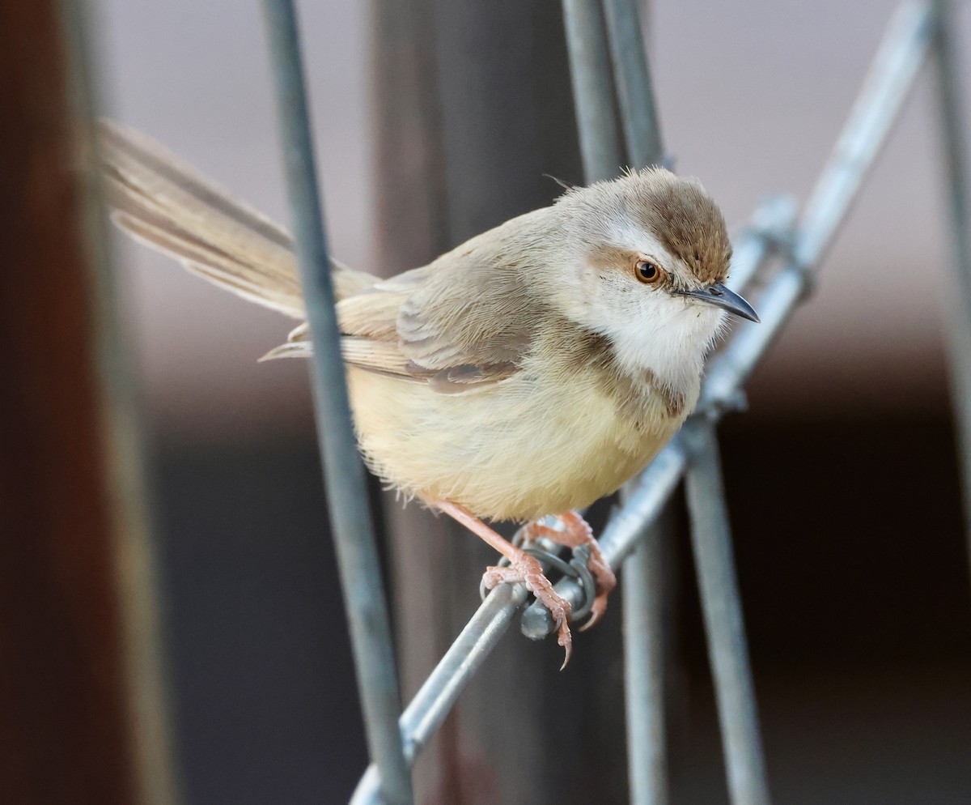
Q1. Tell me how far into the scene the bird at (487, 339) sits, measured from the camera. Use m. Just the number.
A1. 0.25

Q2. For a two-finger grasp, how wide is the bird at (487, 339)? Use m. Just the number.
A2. 0.05

